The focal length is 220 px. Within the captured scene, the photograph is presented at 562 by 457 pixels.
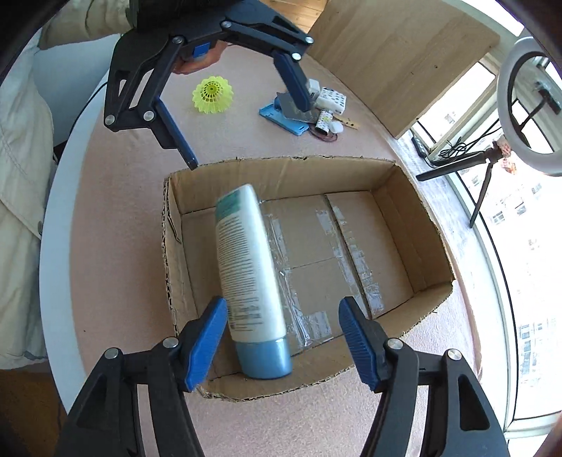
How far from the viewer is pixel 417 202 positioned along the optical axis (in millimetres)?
216

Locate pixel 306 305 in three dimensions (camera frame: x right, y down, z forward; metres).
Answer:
(0.023, 0.057, 0.196)

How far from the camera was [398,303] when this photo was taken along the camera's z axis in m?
0.22

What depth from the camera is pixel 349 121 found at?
1.123 feet

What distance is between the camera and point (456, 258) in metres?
0.30

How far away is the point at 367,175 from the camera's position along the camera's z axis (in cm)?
23.7

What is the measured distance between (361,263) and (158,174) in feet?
0.83

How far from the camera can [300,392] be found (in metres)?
0.16

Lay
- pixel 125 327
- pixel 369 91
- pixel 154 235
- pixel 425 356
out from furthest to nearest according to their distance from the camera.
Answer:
pixel 369 91 > pixel 154 235 > pixel 125 327 > pixel 425 356

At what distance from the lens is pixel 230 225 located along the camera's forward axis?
0.16m

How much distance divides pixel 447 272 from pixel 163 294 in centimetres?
29.1

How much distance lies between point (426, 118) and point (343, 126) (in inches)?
13.46

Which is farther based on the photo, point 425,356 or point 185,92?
point 185,92

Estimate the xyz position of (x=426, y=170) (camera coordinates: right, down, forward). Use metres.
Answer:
(0.318, -0.162, 0.382)

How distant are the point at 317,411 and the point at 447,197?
47.2 centimetres

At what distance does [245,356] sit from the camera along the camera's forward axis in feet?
0.47

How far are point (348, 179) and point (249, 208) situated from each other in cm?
13.2

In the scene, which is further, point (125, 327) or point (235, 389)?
point (125, 327)

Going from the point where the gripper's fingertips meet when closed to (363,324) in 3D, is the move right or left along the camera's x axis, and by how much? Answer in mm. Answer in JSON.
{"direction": "right", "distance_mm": 34}

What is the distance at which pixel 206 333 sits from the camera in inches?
3.23

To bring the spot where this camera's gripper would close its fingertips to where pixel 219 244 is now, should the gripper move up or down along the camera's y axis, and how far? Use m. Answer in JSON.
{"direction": "up", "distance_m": 0.036}

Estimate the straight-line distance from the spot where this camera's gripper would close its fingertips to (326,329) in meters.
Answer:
0.09

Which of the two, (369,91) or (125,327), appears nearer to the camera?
(125,327)

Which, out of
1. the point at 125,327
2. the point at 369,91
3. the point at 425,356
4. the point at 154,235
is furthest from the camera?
the point at 369,91

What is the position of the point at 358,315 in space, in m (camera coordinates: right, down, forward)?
(0.034, 0.032, 0.090)

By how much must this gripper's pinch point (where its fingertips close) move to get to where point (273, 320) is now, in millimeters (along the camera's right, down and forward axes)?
(-8, 18, 20)

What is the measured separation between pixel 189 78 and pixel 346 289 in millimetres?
457
